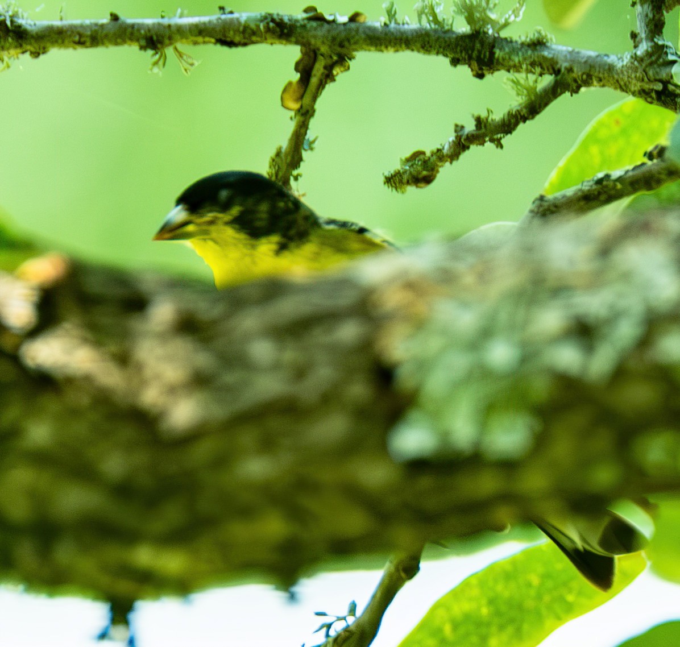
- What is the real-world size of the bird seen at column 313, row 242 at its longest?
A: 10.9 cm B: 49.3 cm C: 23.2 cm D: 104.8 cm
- A
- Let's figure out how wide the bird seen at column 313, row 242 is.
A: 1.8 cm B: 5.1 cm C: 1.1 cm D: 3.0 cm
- B
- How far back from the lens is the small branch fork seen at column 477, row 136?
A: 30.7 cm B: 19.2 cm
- B
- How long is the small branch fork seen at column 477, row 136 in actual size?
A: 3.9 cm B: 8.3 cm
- A
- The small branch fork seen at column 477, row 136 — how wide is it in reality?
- 0.5 cm
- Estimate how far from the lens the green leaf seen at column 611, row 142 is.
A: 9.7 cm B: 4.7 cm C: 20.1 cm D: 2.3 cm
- C
